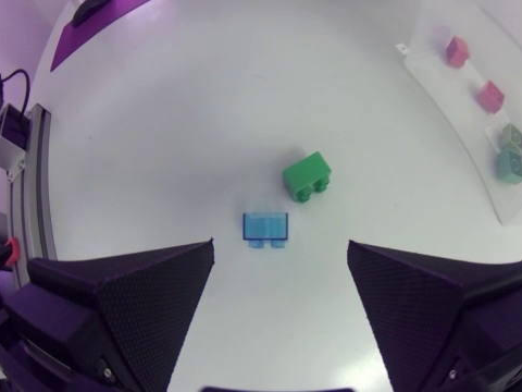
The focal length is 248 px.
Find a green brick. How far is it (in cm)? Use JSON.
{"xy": [308, 177], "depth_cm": 17.8}
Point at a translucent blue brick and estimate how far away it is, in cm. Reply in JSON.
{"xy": [267, 226], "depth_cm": 17.0}
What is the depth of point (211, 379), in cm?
15.9
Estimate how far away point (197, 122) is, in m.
0.232
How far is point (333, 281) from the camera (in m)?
0.185
